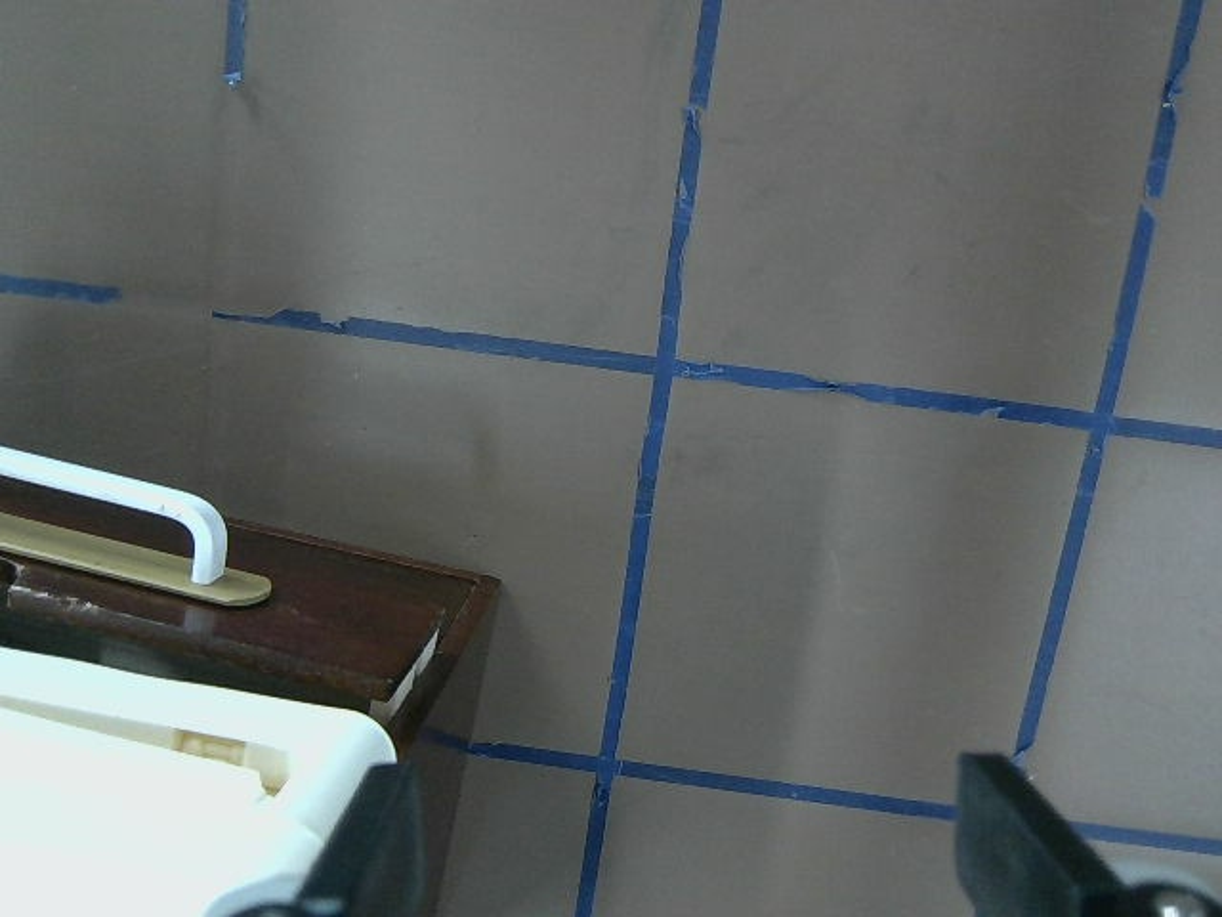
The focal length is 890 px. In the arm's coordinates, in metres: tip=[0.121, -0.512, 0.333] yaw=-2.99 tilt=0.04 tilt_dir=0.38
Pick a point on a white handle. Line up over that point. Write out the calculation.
White handle: pixel (184, 507)
Where the gripper would land: (664, 490)
Offset right in the image: about -0.184 m
Offset up in the image: about 0.021 m
Image right, in the arm's axes = (cos(yaw), sin(yaw)) = (cos(-2.99), sin(-2.99)) = (-0.989, -0.151)
Image up, in the arm's axes = (-sin(yaw), cos(yaw)) = (0.151, -0.989)
Move = offset right * image right + offset up * image up = -0.184 * (-0.989, -0.151) + 0.021 * (0.151, -0.989) = (0.185, 0.007) m
Goal = tip + move = (0.121, -0.512) + (0.185, 0.007) = (0.306, -0.505) m
Length of the move = sqrt(0.185^2 + 0.007^2) = 0.185 m
Lined up before the move (within 0.02 m)? 0.185 >= 0.02, so no
